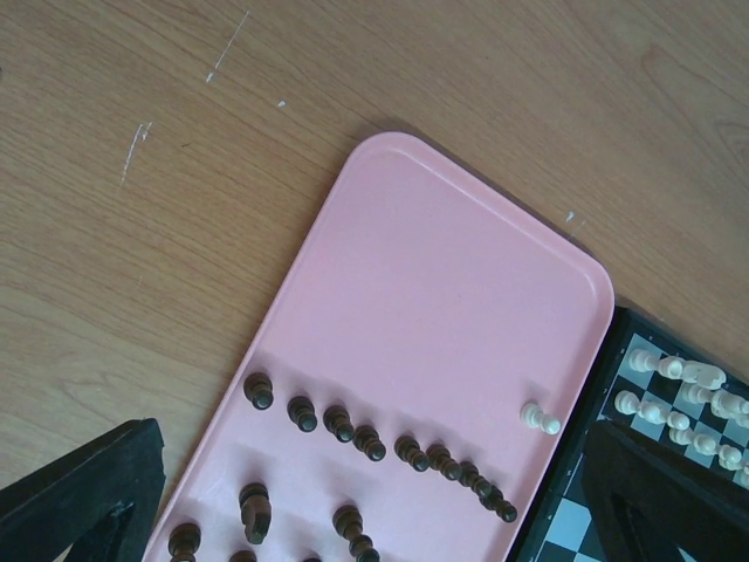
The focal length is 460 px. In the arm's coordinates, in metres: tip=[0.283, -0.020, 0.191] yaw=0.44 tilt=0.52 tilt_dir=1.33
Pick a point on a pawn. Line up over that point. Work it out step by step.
Pawn: at (300, 409)
Where the gripper would land: (269, 332)
Gap right in the picture ~ 0.015 m
Gap up in the picture ~ -0.043 m
Picture right, in the arm's axes = (cos(yaw), sin(yaw)) = (cos(0.44), sin(0.44)) = (0.905, 0.426)
Picture up, in the arm's axes = (-sin(yaw), cos(yaw)) = (-0.426, 0.905)
Move = gap right * picture right + gap up * picture up = 0.015 * (0.905, 0.426) + (-0.043) * (-0.426, 0.905) = (0.032, -0.033) m
Goal = tip + move = (0.283, -0.020) + (0.032, -0.033) = (0.315, -0.053) m
Distance to move = sqrt(0.032**2 + (-0.033)**2) = 0.046 m
Lined up already (within 0.02 m)? 0.046 >= 0.02, so no
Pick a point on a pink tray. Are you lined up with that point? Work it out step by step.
Pink tray: at (433, 310)
Where the gripper would land: (269, 332)
Gap right in the picture ~ 0.103 m
Gap up in the picture ~ 0.009 m
Picture right, in the arm's axes = (cos(yaw), sin(yaw)) = (cos(0.44), sin(0.44)) = (0.905, 0.426)
Picture up, in the arm's axes = (-sin(yaw), cos(yaw)) = (-0.426, 0.905)
Move = gap right * picture right + gap up * picture up = 0.103 * (0.905, 0.426) + 0.009 * (-0.426, 0.905) = (0.089, 0.052) m
Goal = tip + move = (0.283, -0.020) + (0.089, 0.052) = (0.372, 0.032) m
Distance to move = sqrt(0.089**2 + 0.052**2) = 0.103 m
Lined up (within 0.02 m)? 0.103 >= 0.02, so no
